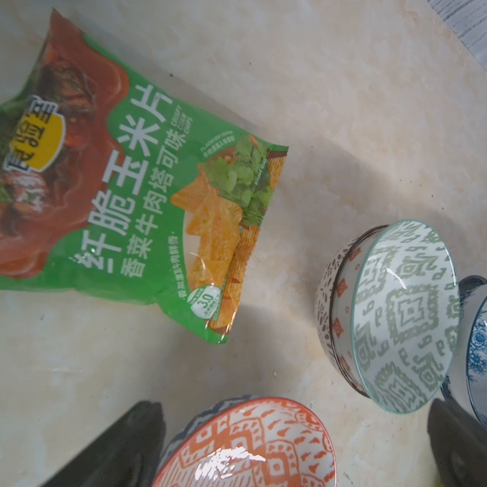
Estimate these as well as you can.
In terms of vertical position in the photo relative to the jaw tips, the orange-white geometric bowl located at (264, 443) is further down.
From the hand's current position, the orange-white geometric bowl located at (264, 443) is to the left.
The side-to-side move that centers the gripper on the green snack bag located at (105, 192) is 8.3 centimeters left.
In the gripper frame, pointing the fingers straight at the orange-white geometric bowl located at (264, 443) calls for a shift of 1.5 centimeters left and 11.7 centimeters down.
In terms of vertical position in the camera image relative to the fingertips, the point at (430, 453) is further down.
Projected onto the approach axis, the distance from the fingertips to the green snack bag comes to 6.6 centimeters.
